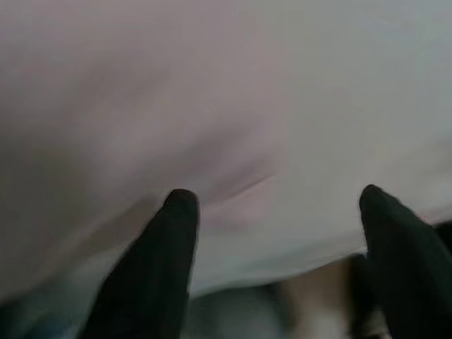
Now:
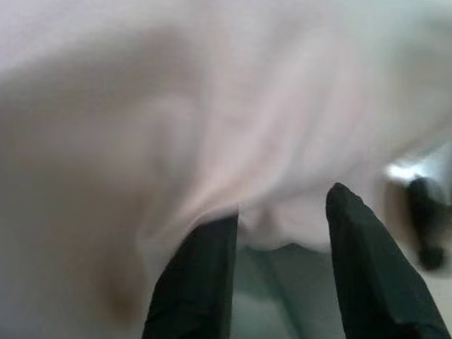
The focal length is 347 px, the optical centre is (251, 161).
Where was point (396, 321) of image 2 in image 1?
on the gripper
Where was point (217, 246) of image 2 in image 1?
on the gripper
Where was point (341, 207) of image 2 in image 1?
on the gripper
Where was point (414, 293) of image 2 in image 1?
on the gripper
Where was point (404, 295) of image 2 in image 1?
on the gripper
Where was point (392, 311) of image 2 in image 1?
on the gripper
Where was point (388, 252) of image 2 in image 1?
on the gripper
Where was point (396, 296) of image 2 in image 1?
on the gripper
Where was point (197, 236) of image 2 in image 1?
on the gripper
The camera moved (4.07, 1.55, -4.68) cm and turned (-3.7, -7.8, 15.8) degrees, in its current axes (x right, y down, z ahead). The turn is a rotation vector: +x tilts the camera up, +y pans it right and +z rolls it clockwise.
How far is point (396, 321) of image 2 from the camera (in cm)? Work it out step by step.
In image 1: it moves with the camera, so can't triangulate
Depth by eye: about 6.0 cm
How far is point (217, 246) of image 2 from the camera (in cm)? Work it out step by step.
In image 1: it moves with the camera, so can't triangulate
Depth by eye: about 7.8 cm
